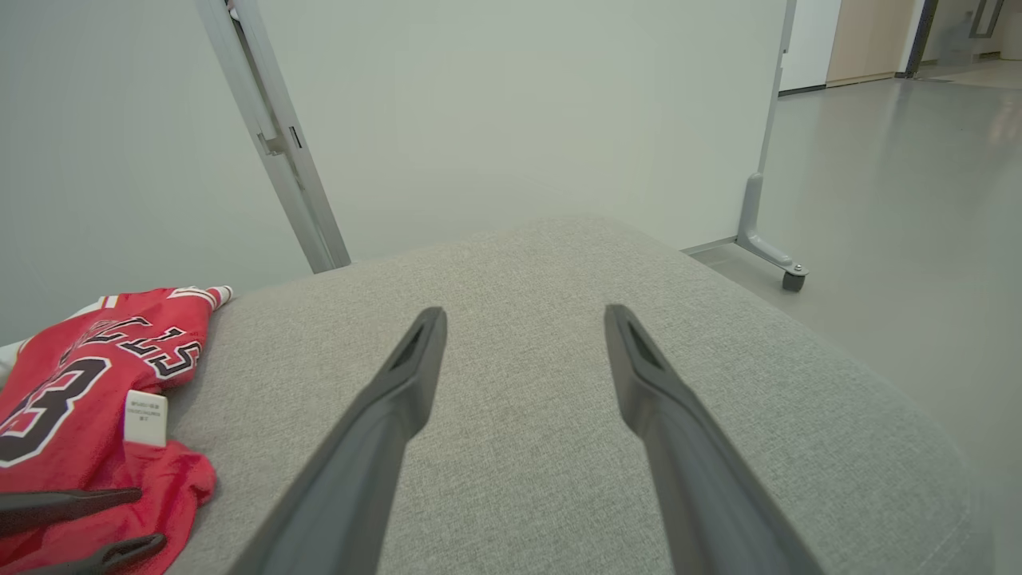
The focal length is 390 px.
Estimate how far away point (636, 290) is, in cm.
36.2
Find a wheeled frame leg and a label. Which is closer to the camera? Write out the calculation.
Wheeled frame leg: pixel (750, 240), depth ≈ 101.9 cm
Label: pixel (144, 404), depth ≈ 22.6 cm
Compare the depths: 22.6 < 101.9
Closer to the camera: label
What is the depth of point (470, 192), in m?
0.790
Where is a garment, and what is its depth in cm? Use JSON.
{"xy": [125, 346], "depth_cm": 27.7}
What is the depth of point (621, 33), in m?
0.721
